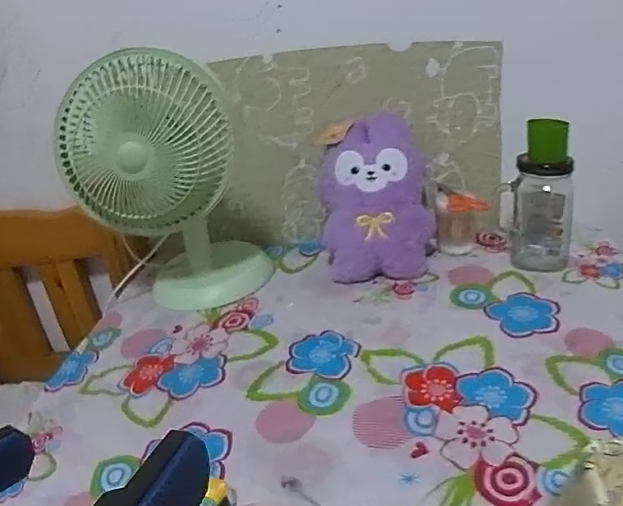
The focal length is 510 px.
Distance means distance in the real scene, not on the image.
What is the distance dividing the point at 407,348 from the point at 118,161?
1.186 ft

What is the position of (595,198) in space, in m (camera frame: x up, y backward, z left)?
(0.090, -0.683, -0.428)

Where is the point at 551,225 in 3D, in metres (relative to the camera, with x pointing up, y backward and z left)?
(0.038, -0.568, -0.289)

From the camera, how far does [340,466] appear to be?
0.36m

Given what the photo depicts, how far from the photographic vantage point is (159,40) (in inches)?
27.06

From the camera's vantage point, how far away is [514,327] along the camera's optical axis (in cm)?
49.2

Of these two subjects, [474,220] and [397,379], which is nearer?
[397,379]

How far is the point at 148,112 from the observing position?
1.630 ft

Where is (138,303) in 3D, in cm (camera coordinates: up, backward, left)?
(-6.5, -67.9, 24.5)

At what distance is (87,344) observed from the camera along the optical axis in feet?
1.94

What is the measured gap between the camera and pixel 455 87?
2.160ft

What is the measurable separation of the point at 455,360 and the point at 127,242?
1.816 ft

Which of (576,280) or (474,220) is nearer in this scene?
(576,280)

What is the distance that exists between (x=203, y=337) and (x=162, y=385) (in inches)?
3.57

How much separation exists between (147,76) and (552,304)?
506 mm

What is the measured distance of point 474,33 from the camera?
0.62 meters

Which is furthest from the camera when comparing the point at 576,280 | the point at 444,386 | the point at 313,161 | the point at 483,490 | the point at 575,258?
the point at 313,161

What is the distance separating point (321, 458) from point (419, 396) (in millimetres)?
106

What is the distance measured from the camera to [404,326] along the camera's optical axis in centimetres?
52.9

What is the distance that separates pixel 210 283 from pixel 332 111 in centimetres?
29.0

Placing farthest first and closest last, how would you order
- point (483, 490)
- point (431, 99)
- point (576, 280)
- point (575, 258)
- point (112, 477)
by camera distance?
point (431, 99)
point (575, 258)
point (576, 280)
point (112, 477)
point (483, 490)

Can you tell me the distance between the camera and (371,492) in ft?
1.10

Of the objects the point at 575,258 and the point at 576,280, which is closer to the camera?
the point at 576,280
